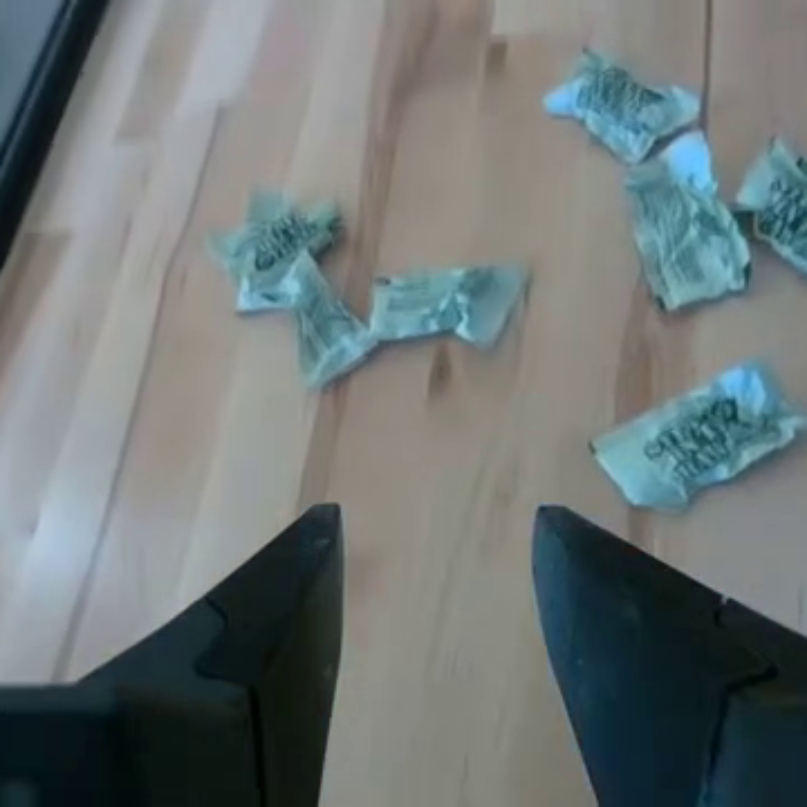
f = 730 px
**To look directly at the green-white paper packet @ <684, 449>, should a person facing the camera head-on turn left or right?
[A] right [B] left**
B

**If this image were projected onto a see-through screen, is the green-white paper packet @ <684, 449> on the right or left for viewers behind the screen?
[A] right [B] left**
B

